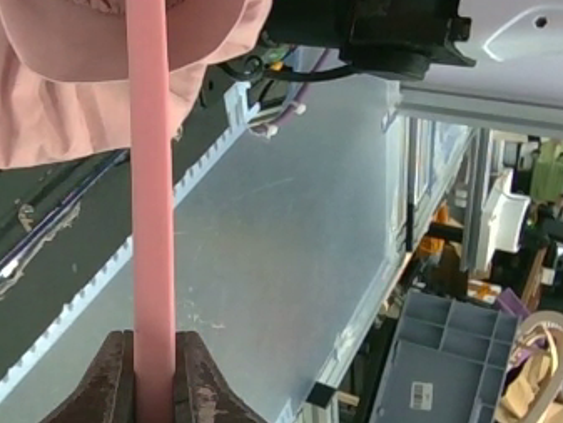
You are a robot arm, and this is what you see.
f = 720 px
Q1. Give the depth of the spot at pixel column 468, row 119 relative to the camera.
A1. I'd estimate 0.850 meters.

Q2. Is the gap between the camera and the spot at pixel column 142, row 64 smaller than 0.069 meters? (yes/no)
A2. no

